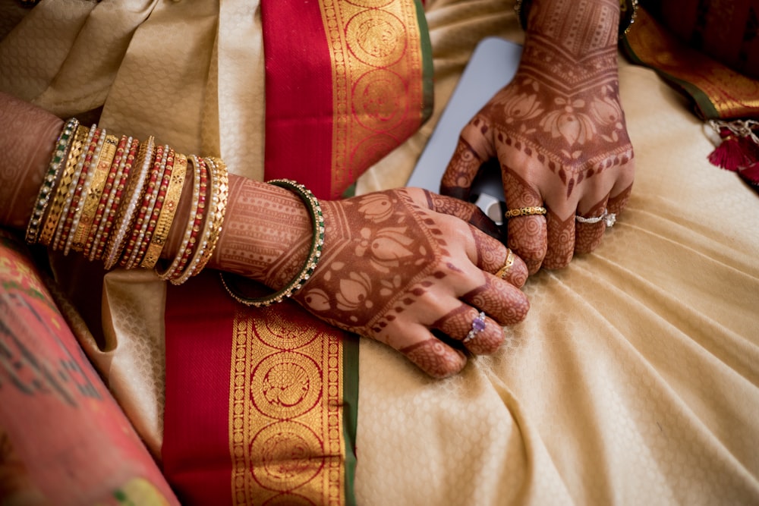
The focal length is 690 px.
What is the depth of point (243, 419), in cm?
34.1
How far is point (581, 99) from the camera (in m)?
0.407
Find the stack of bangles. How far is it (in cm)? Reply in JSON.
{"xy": [140, 205], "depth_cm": 33.4}
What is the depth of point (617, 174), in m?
0.394
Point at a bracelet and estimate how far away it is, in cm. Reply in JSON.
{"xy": [309, 261], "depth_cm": 35.2}
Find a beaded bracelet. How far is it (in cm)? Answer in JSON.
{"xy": [129, 202], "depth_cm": 32.9}
